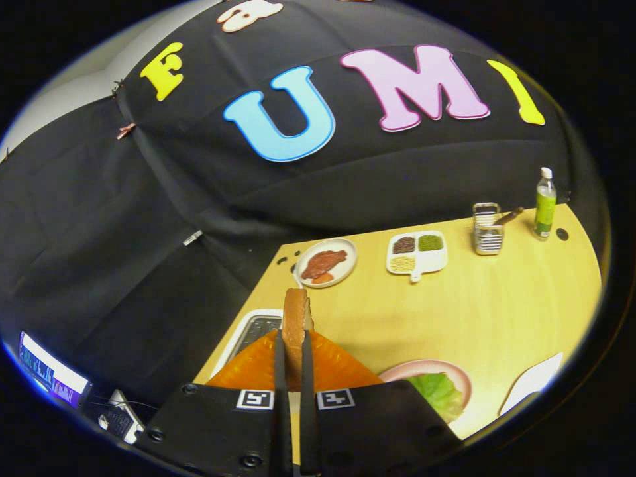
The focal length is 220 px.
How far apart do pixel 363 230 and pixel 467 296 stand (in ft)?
1.538

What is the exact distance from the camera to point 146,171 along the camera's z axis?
79.6 cm

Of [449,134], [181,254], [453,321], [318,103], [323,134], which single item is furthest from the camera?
[181,254]

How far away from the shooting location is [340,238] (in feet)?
2.494

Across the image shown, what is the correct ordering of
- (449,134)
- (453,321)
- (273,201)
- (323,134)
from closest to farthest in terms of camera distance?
(453,321) < (449,134) < (323,134) < (273,201)

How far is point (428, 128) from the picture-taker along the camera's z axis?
0.460 meters

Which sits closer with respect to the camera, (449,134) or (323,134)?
(449,134)

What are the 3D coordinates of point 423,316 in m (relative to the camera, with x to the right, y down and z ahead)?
(0.222, 0.179, 0.385)

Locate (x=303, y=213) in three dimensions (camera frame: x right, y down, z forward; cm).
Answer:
(-5.5, -10.7, 80.6)

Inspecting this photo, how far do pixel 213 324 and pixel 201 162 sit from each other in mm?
879

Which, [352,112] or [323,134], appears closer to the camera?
[352,112]

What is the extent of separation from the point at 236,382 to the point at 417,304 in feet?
1.437

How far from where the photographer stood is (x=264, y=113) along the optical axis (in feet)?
1.845

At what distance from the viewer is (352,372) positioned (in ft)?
0.276

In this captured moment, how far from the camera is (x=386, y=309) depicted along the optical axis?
44.2 cm

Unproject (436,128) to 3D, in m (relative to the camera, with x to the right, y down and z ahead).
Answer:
(0.329, -0.341, 0.452)

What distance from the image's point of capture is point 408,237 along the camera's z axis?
1.921 ft

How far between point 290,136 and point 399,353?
0.706m

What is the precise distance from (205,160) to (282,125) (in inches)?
15.33

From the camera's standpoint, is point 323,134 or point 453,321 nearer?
point 453,321

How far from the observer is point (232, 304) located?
41.19 inches

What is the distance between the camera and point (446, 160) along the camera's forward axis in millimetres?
505

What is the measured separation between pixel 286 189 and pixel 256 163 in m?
0.153
